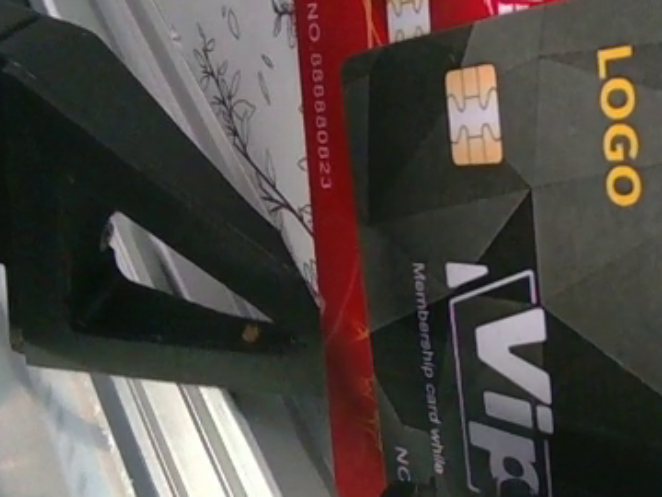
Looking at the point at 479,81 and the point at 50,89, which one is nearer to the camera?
the point at 479,81

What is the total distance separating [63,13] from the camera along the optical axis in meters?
0.203

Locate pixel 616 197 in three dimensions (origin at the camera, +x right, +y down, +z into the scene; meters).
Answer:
(0.028, -0.005, 0.075)

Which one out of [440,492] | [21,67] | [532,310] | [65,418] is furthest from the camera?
[65,418]

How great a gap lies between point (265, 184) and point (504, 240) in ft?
0.192

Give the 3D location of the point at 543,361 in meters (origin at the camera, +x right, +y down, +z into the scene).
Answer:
(0.024, 0.013, 0.086)

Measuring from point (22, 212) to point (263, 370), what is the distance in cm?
4.8

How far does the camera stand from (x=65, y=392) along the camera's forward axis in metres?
0.251

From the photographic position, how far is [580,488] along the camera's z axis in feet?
0.277

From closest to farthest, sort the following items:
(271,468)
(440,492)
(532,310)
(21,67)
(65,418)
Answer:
(532,310)
(440,492)
(21,67)
(271,468)
(65,418)

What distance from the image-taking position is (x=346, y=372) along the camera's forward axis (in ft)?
0.405

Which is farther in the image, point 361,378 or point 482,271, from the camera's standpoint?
point 361,378

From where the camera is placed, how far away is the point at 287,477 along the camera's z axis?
0.490 feet

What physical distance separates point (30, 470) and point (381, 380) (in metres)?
0.244

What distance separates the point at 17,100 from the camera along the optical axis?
0.130 m

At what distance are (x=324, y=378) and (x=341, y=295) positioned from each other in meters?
0.019

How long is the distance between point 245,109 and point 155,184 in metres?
0.022

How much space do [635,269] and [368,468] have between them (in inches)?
2.46

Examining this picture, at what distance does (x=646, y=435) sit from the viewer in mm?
76

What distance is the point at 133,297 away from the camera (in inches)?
6.34

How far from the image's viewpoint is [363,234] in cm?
11.3

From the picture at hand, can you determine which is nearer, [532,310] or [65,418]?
[532,310]

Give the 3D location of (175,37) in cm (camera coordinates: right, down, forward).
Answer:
(-2.9, -4.1, 16.0)
